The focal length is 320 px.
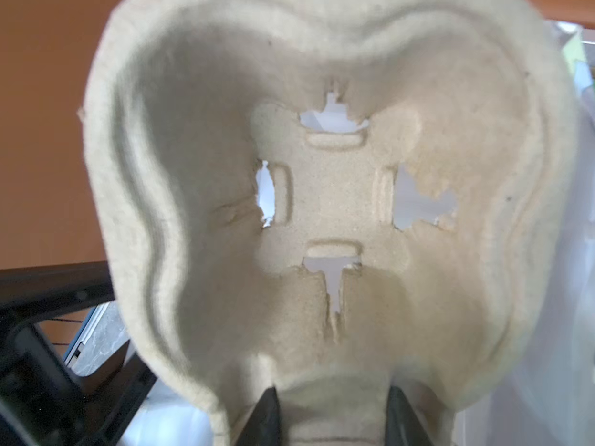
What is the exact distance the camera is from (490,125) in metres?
0.071

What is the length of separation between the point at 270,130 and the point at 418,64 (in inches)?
1.82

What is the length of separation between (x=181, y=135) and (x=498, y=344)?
9.1 centimetres

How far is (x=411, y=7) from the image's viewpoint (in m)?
0.060

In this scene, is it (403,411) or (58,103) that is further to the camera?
(58,103)

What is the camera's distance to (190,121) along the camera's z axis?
79 mm

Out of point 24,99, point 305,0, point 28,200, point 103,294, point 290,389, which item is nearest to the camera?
point 305,0

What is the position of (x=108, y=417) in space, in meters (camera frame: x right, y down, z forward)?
(-0.061, 0.060, 0.114)

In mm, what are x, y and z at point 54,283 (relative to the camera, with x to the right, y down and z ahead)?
(-74, 17, 109)

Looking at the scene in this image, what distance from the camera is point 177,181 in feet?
0.258

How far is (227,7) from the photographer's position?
64 mm

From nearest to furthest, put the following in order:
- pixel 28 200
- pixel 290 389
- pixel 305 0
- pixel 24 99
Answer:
pixel 305 0
pixel 290 389
pixel 24 99
pixel 28 200

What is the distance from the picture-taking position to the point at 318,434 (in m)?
0.089

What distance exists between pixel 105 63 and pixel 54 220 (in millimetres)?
494

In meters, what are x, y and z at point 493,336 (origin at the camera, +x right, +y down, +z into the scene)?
(0.049, 0.026, 0.075)

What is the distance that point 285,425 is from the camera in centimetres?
9.0

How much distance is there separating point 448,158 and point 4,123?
0.489m

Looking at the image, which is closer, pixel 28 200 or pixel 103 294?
pixel 103 294

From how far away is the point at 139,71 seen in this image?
2.64 inches

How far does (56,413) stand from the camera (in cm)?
10.5

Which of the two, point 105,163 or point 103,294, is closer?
point 105,163

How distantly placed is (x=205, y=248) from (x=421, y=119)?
0.224 ft
